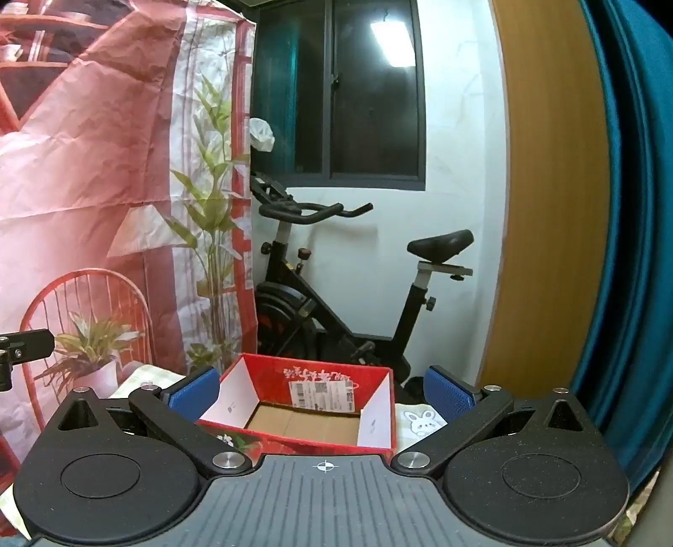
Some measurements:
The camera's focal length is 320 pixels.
With x growing to the right, is centre_x minus the plant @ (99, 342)'s x greater than zero?
Options: yes | no
yes
Relative to the plant, is steering to the left a move toward or away from it?
Options: away from | toward
toward
